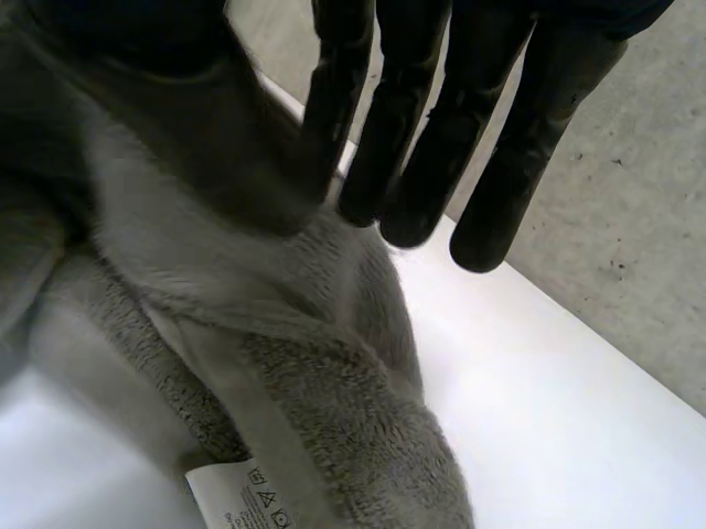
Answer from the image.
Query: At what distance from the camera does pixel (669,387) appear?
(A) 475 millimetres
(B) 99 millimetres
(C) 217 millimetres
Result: (A)
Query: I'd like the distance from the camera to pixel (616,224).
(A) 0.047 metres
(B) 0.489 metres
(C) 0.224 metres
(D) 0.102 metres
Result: (B)
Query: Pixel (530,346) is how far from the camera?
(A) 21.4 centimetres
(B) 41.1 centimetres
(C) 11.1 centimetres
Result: (B)
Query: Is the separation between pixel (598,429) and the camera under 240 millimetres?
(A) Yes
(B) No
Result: (B)
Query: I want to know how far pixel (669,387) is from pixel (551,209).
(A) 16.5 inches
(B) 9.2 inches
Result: (B)
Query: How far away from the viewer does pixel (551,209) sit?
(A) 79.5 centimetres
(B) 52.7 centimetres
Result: (B)
